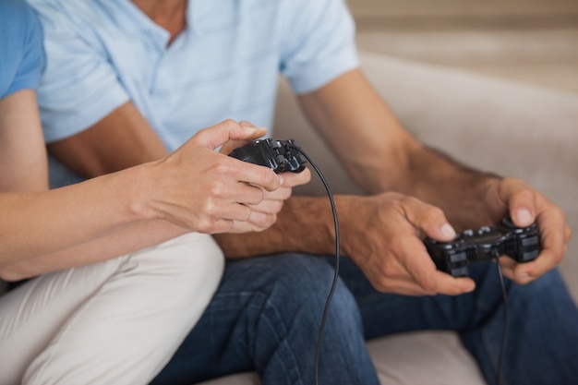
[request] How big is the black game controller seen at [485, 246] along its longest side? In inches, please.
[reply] Roughly 5.9 inches at its longest.
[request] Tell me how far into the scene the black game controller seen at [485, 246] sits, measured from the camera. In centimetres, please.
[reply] 154.6 centimetres, roughly.
